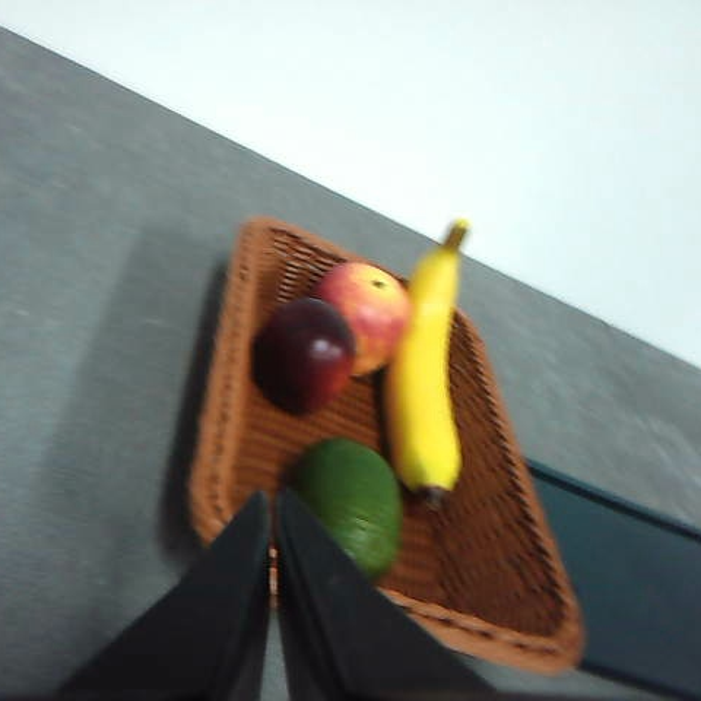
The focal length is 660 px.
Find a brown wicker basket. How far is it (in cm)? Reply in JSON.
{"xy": [235, 424], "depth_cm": 30.3}
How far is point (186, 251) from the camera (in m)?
0.51
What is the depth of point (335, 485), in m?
0.30
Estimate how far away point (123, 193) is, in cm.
52.8
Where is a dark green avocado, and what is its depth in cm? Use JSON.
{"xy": [351, 501], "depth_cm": 29.9}
